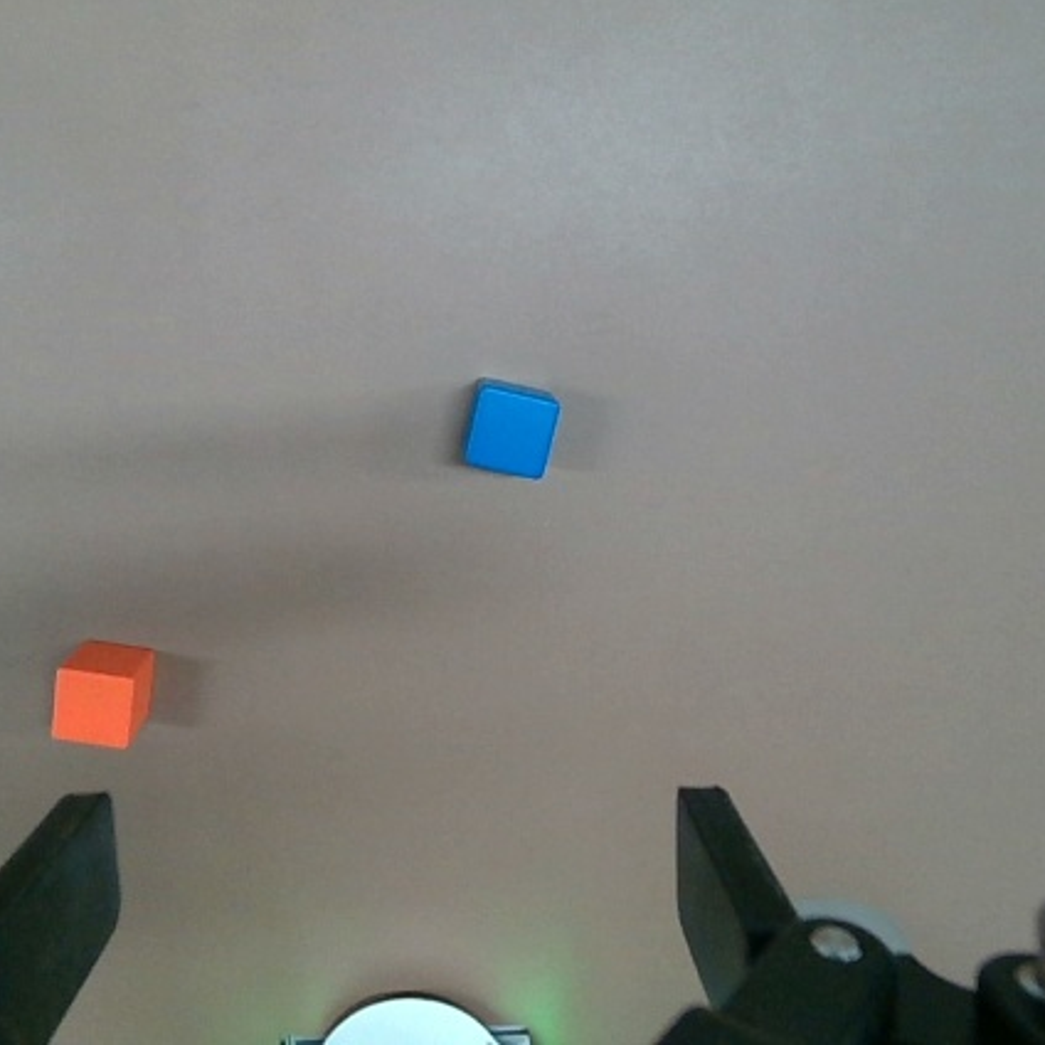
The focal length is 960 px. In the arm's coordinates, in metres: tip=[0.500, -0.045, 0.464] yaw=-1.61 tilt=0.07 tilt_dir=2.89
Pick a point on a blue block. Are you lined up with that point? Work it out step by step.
Blue block: pixel (511, 417)
Where the gripper would land: (445, 417)
Offset right in the image ≈ 0.041 m
Offset up in the image ≈ 0.007 m
Image right, in the arm's axes = (cos(yaw), sin(yaw)) = (cos(-1.61), sin(-1.61)) = (-0.039, -0.999)
Image up, in the arm's axes = (-sin(yaw), cos(yaw)) = (0.999, -0.039)
Move = offset right × image right + offset up × image up = 0.041 × (-0.039, -0.999) + 0.007 × (0.999, -0.039) = (0.005, -0.041) m
Goal = tip + move = (0.500, -0.045) + (0.005, -0.041) = (0.505, -0.086) m
Distance to move = √(0.005² + (-0.041)²) = 0.041 m
Lined up (within 0.02 m)? 0.041 ≥ 0.02, so no
